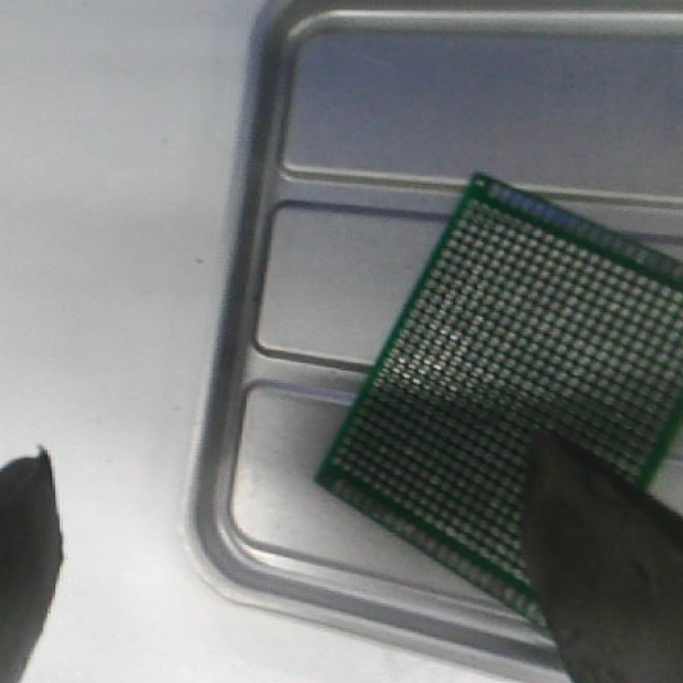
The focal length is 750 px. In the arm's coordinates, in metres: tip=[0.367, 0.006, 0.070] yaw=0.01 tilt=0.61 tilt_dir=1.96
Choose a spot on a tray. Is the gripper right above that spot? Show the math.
Tray: pixel (251, 270)
Where the gripper would land: (357, 487)
Offset right in the picture ≈ -0.023 m
Offset up in the picture ≈ 0.052 m
Picture right, in the arm's axes = (cos(yaw), sin(yaw)) = (cos(0.01), sin(0.01)) = (1.000, 0.010)
Picture up, in the arm's axes = (-sin(yaw), cos(yaw)) = (-0.010, 1.000)
Move = offset right · picture right + offset up · picture up = -0.023 · (1.000, 0.010) + 0.052 · (-0.010, 1.000) = (-0.024, 0.052) m
Goal = tip + move = (0.367, 0.006) + (-0.024, 0.052) = (0.343, 0.058) m
Length of the move = √((-0.024)² + 0.052²) = 0.057 m
Lined up (within 0.02 m)? 0.057 ≥ 0.02, so no
